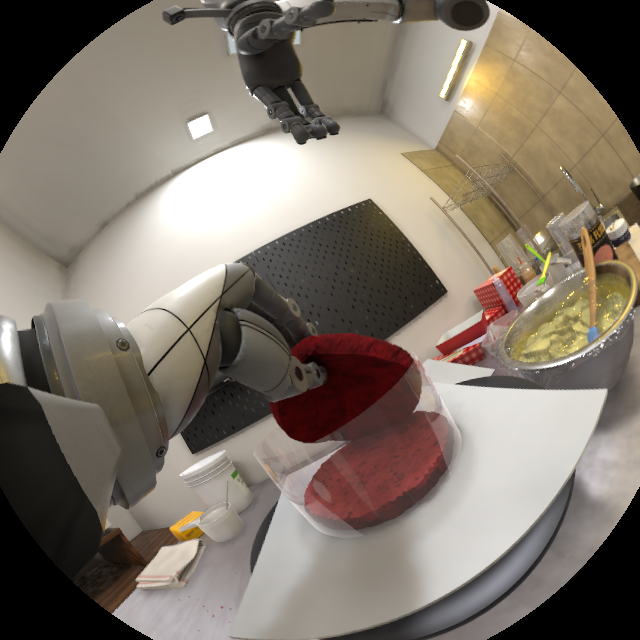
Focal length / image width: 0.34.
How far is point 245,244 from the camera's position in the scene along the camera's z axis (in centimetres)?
82.4

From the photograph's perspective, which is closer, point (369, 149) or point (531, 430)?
point (531, 430)

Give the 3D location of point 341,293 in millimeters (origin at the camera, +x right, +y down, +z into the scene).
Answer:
(77, -95, 775)

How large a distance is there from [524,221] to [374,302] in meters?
1.27

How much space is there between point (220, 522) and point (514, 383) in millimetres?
564

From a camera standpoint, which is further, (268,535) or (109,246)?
(109,246)

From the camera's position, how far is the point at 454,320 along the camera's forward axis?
0.79 metres

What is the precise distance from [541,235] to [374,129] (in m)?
1.32

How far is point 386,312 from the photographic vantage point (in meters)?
0.77

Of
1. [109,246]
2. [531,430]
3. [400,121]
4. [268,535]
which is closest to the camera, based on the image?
[531,430]

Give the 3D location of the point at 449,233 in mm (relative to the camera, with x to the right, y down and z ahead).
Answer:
(654, -437, 902)

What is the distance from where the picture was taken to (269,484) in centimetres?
54.3

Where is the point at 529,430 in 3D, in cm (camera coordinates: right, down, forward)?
(12.9, 6.8, 7.6)

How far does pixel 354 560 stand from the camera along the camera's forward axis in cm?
6.8

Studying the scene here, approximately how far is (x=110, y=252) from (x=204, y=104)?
1004 mm

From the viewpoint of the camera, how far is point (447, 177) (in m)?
1.03

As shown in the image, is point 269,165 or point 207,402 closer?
point 207,402

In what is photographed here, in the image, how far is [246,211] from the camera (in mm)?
870

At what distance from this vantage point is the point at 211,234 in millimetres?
833

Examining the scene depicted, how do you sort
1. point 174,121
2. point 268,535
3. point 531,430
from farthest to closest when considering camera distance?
point 174,121
point 268,535
point 531,430

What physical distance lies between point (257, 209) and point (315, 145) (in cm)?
63.8

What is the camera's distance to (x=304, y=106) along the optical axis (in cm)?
14.8

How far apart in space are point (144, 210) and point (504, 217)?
2309mm
